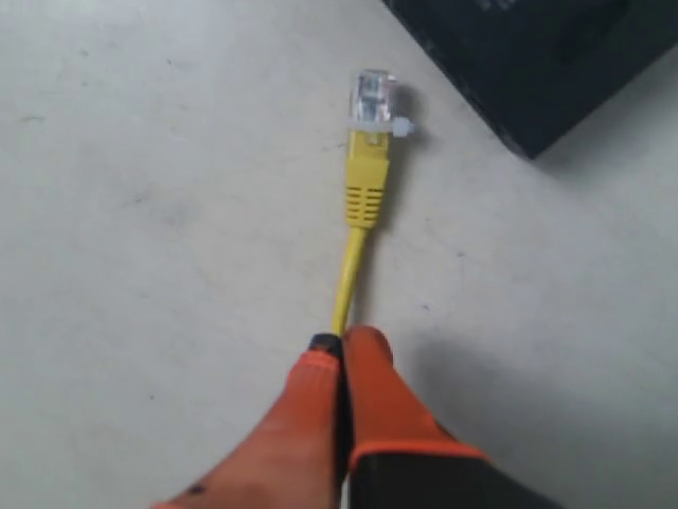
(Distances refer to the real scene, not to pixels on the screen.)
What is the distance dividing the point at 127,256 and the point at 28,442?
8.0cm

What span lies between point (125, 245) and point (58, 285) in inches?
1.07

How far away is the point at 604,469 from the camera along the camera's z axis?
0.15 meters

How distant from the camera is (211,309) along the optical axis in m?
0.16

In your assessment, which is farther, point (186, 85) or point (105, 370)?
point (105, 370)

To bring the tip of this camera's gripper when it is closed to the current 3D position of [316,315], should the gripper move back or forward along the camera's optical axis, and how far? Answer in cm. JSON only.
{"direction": "forward", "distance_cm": 3.4}

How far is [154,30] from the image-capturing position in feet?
0.47

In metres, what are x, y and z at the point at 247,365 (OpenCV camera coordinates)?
(-0.028, 0.041, 0.161)

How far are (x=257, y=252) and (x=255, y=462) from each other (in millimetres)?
88

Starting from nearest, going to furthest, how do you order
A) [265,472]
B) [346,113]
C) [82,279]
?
[265,472]
[346,113]
[82,279]

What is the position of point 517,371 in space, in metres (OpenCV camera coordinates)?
(0.051, 0.040, 0.150)

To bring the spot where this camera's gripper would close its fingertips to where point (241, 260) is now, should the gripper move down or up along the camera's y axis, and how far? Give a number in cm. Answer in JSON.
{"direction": "up", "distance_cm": 2.5}

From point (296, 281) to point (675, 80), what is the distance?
111 millimetres

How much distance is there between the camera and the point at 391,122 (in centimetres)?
13.0

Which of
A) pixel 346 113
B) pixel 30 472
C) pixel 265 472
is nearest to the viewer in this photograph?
pixel 265 472

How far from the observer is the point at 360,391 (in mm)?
89

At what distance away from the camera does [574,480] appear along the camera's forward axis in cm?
15.5

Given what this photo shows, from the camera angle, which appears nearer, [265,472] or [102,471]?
[265,472]

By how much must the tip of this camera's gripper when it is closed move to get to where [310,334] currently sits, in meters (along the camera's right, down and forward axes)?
(-0.010, -0.003, 0.036)

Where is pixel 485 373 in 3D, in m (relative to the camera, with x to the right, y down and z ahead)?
(0.043, 0.041, 0.152)

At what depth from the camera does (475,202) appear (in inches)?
5.56

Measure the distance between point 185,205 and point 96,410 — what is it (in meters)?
0.08

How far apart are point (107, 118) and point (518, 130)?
4.38 inches

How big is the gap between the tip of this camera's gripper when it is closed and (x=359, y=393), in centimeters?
3.3

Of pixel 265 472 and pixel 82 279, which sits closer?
pixel 265 472

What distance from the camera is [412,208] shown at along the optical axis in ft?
0.47

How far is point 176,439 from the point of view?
171 millimetres
